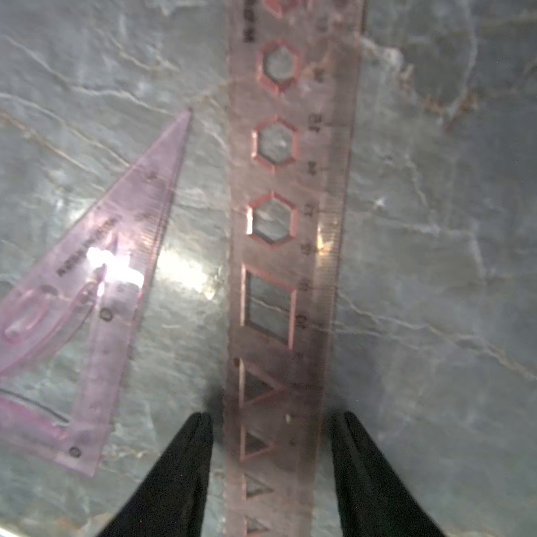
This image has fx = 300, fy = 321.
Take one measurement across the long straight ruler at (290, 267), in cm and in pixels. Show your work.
Real size ~ 3.1 cm
Opposite edges: (231, 266), (337, 269)
Apparent size = sqrt((337 - 231)**2 + (269 - 266)**2) = 106 px
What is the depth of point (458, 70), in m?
0.073
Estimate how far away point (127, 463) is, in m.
0.108
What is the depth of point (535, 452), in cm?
9.8
